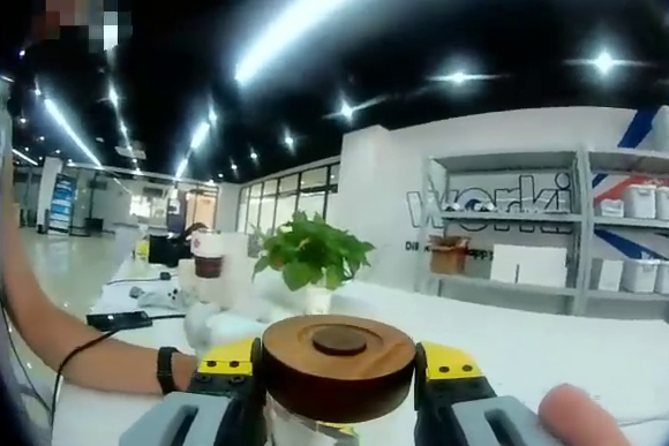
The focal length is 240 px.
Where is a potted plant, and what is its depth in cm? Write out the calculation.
Location: (318, 256)
Opposite edges: (275, 232), (344, 282)
Apparent span = √((344 - 275)² + (282 - 232)²) = 85 px
True span ≈ 26.4 cm
Depth = focal length × true span / apparent span = 240 × 26.4 / 85 = 74.5 cm
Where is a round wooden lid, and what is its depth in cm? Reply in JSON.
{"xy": [333, 368], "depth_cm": 8.1}
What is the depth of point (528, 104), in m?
2.111
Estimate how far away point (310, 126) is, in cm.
372.4
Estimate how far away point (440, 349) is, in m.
0.092
